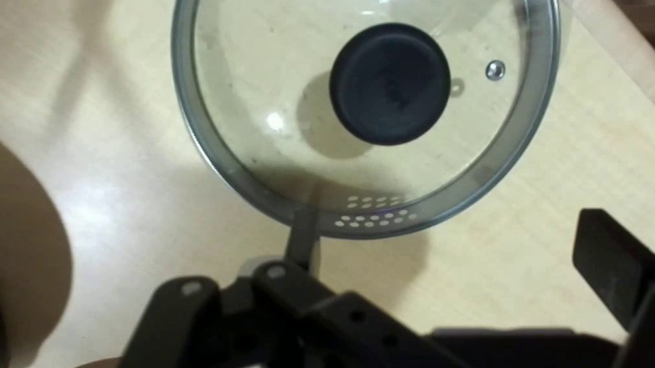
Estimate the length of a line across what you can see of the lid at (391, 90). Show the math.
True size ≈ 21.8 cm
Edge pixels: (178, 90), (550, 90)
Size in pixels = 550 - 178 = 372 px
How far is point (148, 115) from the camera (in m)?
0.28
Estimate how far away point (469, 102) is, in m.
0.31
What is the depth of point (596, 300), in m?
0.38
